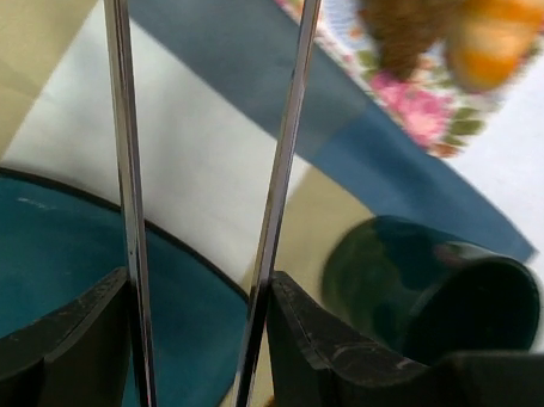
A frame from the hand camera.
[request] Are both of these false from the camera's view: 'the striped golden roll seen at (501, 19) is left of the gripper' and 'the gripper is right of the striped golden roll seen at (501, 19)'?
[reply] yes
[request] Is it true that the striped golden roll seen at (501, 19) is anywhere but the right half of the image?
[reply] no
